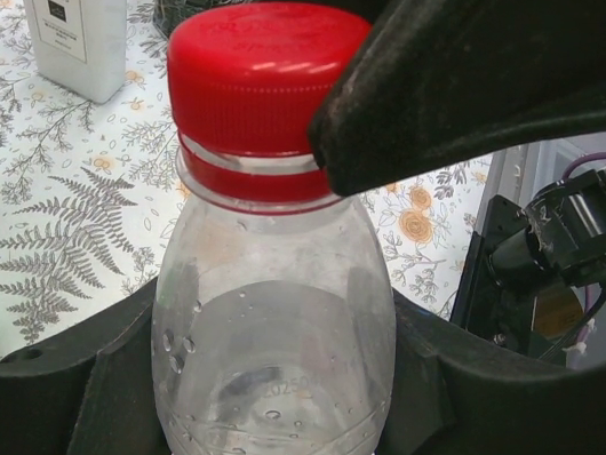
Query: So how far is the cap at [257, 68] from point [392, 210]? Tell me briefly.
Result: Just about 0.444 m.
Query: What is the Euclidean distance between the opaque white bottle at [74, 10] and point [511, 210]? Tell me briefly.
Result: Somewhere around 0.492 m.
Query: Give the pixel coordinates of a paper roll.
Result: I don't see the paper roll anywhere in the frame.
